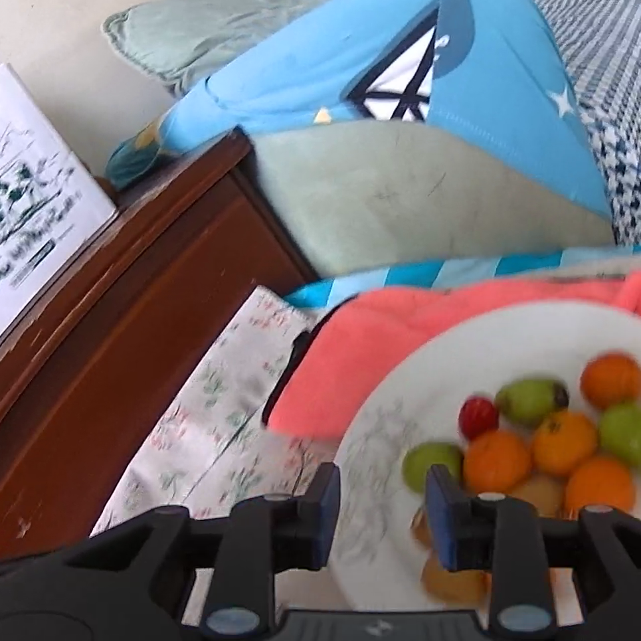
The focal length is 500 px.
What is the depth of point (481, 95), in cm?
29.6
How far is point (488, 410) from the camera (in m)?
0.234
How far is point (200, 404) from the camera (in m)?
0.395
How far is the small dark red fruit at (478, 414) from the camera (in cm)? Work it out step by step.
True size ≈ 2.0 cm
Endpoints: (458, 424), (495, 407)
Size in pixels = sqrt((495 - 458)^2 + (424 - 407)^2) = 41 px
Distance = focal length * true size / size in pixels = 500 * 2.0 / 41 = 24.4 cm
